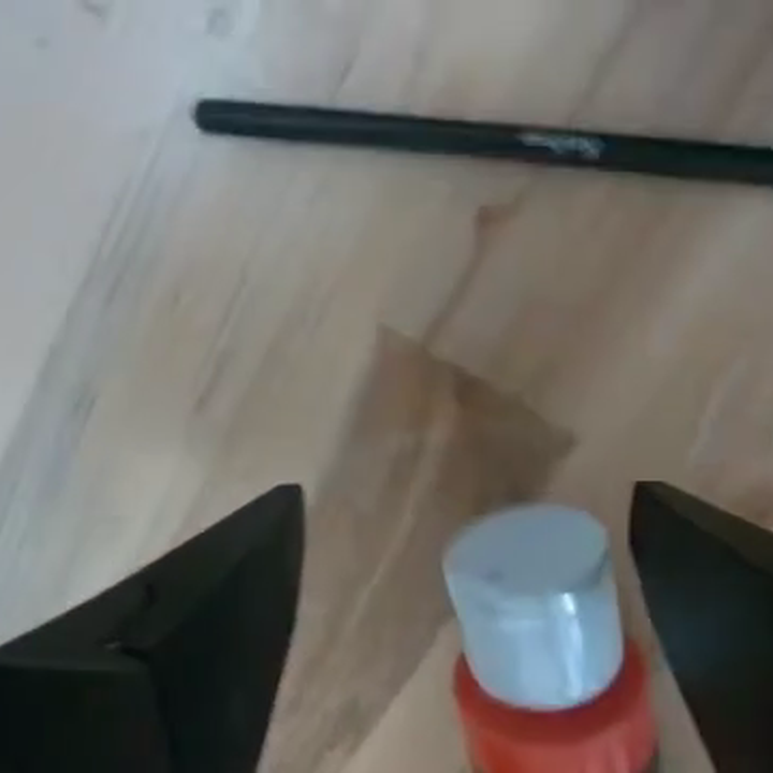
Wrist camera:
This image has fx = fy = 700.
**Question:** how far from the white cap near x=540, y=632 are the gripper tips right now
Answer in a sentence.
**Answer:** The white cap near x=540, y=632 lies roughly 2.0 cm from the fingertips.

